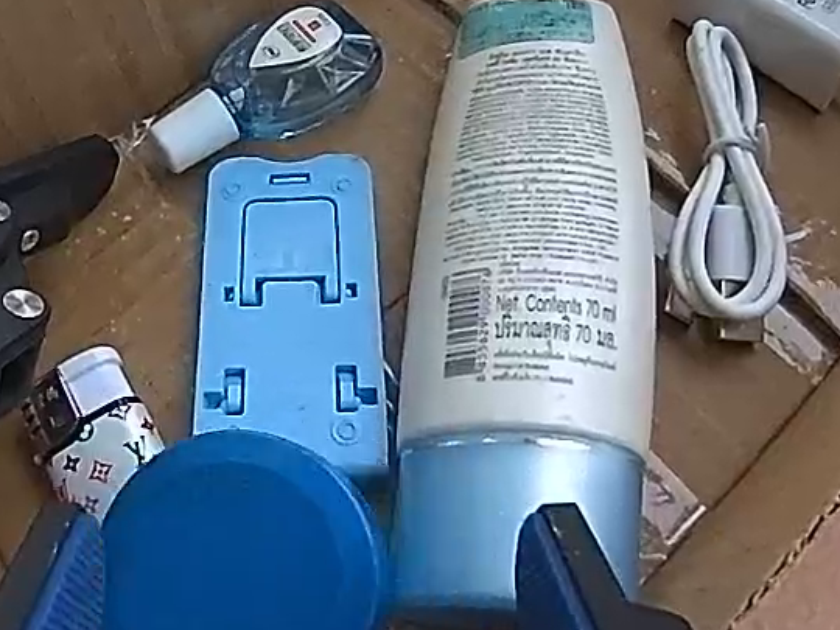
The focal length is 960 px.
Query: Reading the photo as a north-up map, which of the small blue bottle at pixel (x=305, y=63) or the blue round lid would you reach first when walking in from its northern edge?
Result: The small blue bottle.
Query: If a pan meant to centre the blue round lid went the right way but far too far, which edge of the view would the blue round lid drift toward, left or right?
Result: Right.
